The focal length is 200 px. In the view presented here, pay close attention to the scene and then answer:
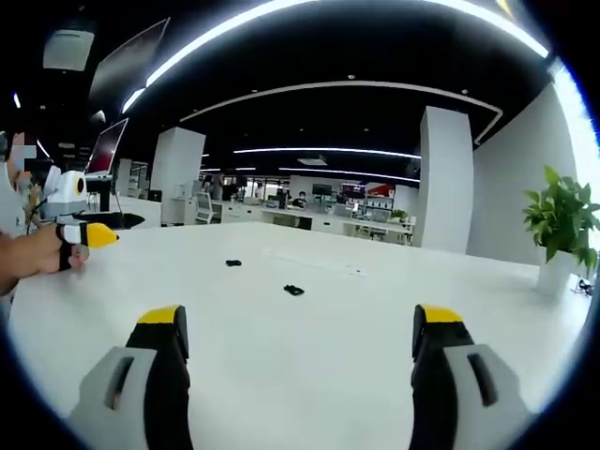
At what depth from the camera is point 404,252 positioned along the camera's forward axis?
67.8 centimetres

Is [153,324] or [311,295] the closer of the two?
[153,324]

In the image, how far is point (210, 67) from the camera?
1.939 meters

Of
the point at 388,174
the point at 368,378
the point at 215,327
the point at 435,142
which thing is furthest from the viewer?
the point at 388,174

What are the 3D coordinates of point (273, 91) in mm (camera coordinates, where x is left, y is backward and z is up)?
(413, -2616, 2138)

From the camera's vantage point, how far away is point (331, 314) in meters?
0.243

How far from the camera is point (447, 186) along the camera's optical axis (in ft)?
6.631

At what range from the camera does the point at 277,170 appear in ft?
16.509

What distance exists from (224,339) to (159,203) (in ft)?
7.146

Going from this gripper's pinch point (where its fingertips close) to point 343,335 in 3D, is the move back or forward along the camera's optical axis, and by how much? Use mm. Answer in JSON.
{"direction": "forward", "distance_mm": 71}

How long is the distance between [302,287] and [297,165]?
491.7 cm

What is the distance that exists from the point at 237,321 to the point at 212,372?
0.276ft

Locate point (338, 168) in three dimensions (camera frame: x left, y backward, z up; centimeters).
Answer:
(-102.6, -487.7, 146.1)

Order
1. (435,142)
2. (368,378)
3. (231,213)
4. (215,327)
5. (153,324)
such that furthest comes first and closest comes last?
1. (231,213)
2. (435,142)
3. (215,327)
4. (368,378)
5. (153,324)

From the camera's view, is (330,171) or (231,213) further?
(330,171)

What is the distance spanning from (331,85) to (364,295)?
2953mm

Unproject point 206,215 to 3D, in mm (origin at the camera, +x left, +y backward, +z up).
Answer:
(1649, -3251, 174)

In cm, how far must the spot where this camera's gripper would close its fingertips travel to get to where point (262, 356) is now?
8.8

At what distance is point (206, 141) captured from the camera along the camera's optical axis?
4737 millimetres

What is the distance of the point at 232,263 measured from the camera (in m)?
0.384

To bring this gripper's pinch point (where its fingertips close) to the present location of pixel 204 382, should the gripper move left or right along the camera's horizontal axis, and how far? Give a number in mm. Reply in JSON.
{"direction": "left", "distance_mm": 88}

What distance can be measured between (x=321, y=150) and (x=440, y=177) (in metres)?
3.151

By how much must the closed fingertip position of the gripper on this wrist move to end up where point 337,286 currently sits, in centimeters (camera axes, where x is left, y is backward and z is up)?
(-5.8, -21.4, -5.7)

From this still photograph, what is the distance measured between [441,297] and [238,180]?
17.757 feet

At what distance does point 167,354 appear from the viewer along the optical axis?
54 millimetres

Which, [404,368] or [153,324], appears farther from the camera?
[404,368]

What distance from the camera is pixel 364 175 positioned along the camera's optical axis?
4764 millimetres
